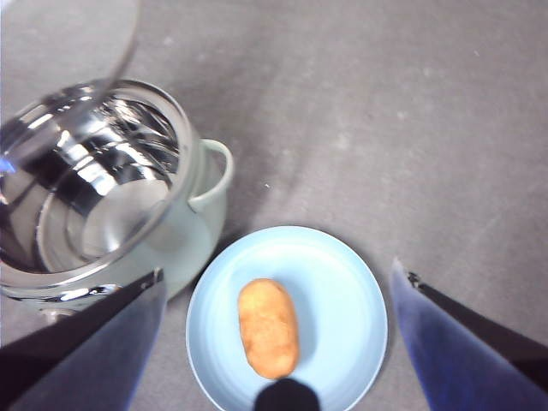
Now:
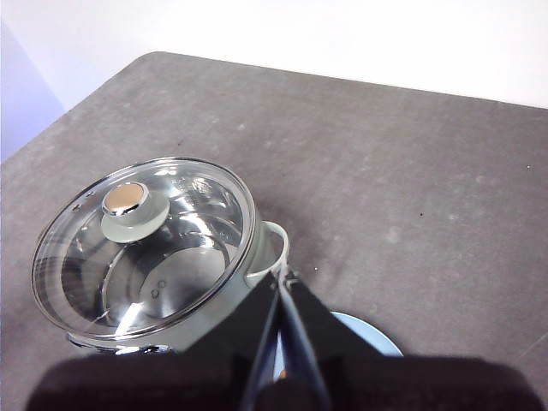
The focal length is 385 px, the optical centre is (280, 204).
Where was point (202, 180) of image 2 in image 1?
[126, 103]
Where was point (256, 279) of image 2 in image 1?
[202, 202]
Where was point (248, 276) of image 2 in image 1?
[192, 200]
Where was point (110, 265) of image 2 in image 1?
[40, 211]
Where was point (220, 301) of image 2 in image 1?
[163, 231]
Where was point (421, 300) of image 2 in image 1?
[375, 203]
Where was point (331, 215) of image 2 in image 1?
[278, 128]
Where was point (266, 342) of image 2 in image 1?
on the gripper
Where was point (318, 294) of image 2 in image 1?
[272, 212]
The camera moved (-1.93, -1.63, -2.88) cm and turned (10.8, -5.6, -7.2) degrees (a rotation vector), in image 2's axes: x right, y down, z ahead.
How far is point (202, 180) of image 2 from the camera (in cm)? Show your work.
Match in image 1: (126, 103)
Lens distortion: small
Without the rotation = (126, 103) rotated by (-10.8, 5.6, 7.2) degrees = (181, 165)
Parallax in x = 181 - 202 = -21 px
Pixels from centre = 181 - 280 = -99 px
Depth = (focal length · move right - pixels from centre · move ahead) / parallax = (385 · (-1.93) - (-99) · (-2.88)) / (-21) = (-743.05 - 285.12) / (-21) = -1028.17 / (-21) = 49.0 cm
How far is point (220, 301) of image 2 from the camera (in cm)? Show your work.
Match in image 1: (163, 231)
Lens distortion: small
Without the rotation = (163, 231) rotated by (-10.8, 5.6, 7.2) degrees = (193, 291)
Parallax in x = 193 - 220 = -27 px
Pixels from centre = 193 - 280 = -87 px
Depth = (focal length · move right - pixels from centre · move ahead) / parallax = (385 · (-1.93) - (-87) · (-2.88)) / (-27) = (-743.05 - 250.56) / (-27) = -993.61 / (-27) = 36.8 cm
